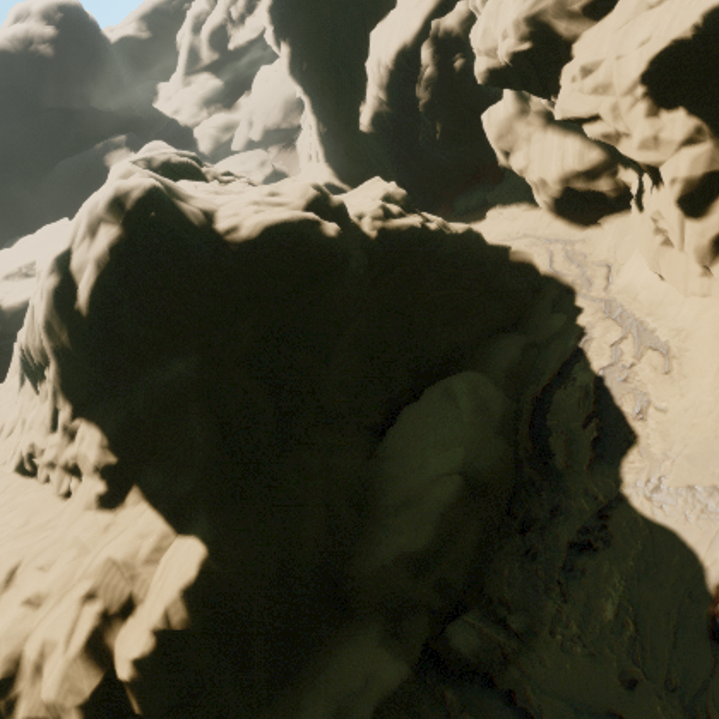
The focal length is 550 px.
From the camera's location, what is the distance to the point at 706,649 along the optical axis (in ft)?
30.1

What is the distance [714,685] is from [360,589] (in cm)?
659

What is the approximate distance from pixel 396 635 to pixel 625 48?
1566 centimetres

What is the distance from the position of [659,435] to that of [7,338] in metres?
47.6

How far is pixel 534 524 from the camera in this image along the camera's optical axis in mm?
12937

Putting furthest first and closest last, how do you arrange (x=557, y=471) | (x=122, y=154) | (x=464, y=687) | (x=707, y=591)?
(x=122, y=154) > (x=557, y=471) > (x=464, y=687) > (x=707, y=591)

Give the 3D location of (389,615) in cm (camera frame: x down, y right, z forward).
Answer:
(573, 66, 1203)

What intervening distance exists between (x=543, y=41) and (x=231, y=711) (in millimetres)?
19765

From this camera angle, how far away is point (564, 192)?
24.3 metres

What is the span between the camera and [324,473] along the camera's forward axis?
44.3 ft

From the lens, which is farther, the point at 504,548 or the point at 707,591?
the point at 504,548

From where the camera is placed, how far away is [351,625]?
39.8 feet

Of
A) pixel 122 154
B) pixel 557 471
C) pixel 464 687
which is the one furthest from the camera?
pixel 122 154

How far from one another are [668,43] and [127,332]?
14.4 m

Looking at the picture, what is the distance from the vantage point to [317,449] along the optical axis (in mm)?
14067

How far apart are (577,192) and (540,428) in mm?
13022

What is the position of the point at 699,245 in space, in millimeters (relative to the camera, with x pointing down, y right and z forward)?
(-2774, 8349, 14001)

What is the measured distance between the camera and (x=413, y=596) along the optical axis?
11.9 metres

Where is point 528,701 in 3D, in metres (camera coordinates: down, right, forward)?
(6.28, 3.08, 9.94)

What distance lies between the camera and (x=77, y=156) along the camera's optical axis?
2928 inches

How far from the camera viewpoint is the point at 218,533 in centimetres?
1029

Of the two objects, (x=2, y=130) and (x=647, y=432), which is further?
(x=2, y=130)
